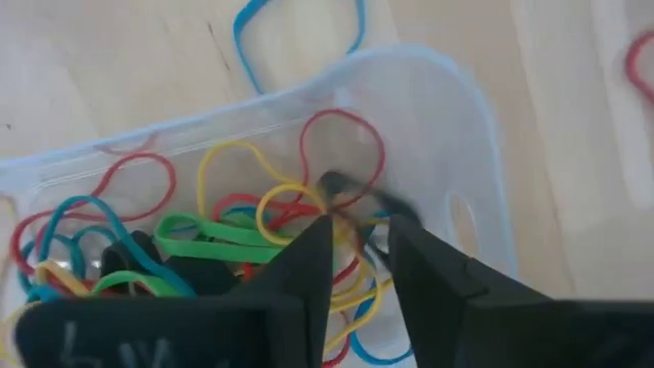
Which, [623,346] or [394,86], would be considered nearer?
[623,346]

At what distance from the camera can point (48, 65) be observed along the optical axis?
142 millimetres

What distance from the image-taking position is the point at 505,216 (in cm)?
15.4

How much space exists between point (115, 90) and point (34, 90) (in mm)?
36

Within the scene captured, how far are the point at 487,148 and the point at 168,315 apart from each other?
0.486 feet

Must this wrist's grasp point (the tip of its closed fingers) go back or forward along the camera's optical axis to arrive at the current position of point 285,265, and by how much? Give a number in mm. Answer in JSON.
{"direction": "back", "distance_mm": 38}

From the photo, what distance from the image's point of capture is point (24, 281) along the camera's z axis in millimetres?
151

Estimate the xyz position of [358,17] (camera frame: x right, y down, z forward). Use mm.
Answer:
(14, -69, 139)

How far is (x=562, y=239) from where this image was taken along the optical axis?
0.512ft

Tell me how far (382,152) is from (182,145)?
89 millimetres

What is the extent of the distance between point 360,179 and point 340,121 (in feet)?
0.09

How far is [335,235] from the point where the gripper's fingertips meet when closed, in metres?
0.04

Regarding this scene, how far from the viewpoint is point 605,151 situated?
5.86 inches

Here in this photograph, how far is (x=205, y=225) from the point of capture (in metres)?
0.14

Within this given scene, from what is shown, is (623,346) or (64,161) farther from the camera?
(64,161)

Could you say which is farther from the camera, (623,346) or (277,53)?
(277,53)

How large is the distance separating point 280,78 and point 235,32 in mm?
26

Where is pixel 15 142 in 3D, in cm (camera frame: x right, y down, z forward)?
(-13.9, -1.8, 14.7)

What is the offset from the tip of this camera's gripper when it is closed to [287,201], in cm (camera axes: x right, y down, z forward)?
(-2.7, -1.0, 3.5)

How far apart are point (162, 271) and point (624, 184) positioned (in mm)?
204

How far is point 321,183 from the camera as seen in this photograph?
148mm

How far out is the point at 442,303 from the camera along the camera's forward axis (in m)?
0.07

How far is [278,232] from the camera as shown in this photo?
0.14 meters

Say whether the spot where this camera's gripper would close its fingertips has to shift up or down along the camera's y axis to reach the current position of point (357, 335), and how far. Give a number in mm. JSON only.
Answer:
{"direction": "down", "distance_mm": 56}

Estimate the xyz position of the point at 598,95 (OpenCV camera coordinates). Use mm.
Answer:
(120, -39, 144)
